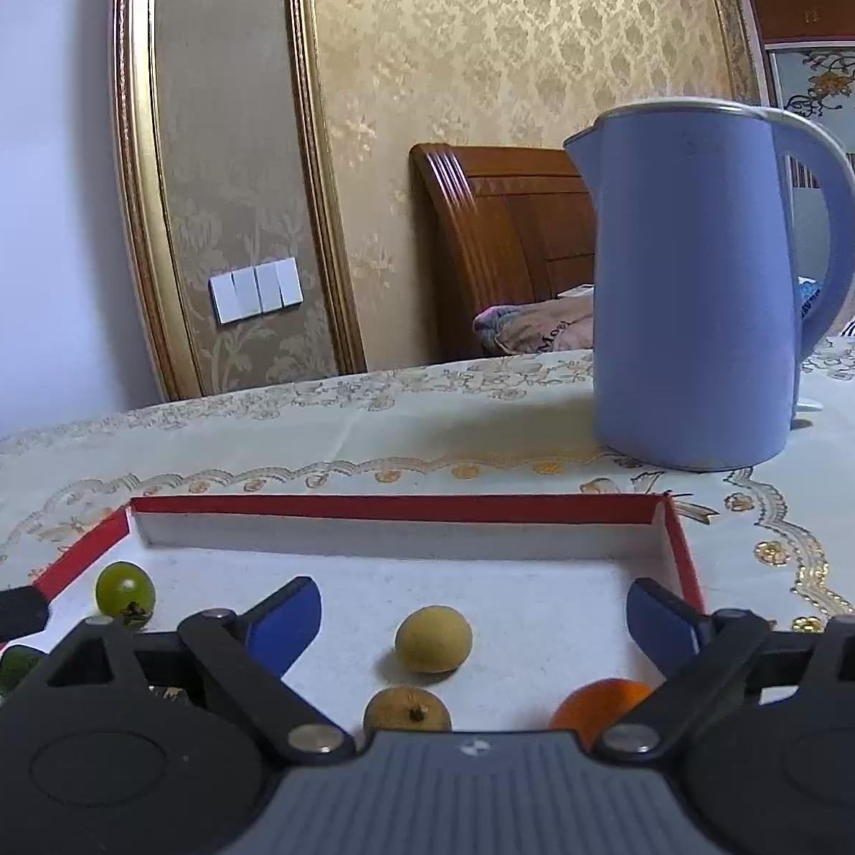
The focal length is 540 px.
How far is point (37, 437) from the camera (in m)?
0.598
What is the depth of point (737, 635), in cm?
7.9
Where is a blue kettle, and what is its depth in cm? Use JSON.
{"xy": [698, 285], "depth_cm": 29.0}
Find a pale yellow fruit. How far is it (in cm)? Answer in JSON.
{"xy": [432, 638], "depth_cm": 19.0}
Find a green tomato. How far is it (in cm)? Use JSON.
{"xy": [124, 587], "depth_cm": 22.5}
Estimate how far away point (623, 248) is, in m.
0.313
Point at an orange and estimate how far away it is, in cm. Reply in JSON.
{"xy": [597, 704], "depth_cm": 14.3}
